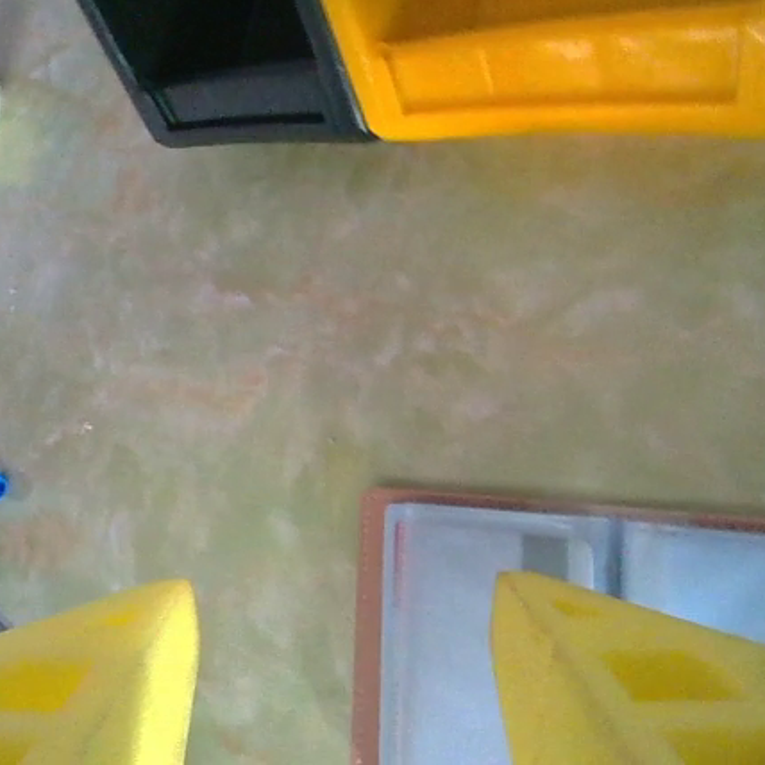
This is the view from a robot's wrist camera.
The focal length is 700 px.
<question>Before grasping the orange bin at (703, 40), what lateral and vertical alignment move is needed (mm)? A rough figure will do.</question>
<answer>right by 76mm, up by 68mm</answer>
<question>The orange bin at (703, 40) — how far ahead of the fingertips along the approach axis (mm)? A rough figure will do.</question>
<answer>roughly 89mm</answer>
